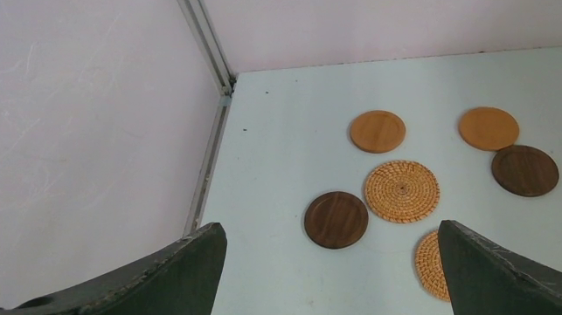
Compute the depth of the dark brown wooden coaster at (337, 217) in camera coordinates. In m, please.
Around 0.523 metres.

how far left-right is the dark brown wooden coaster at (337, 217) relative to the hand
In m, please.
Right 0.007 metres.

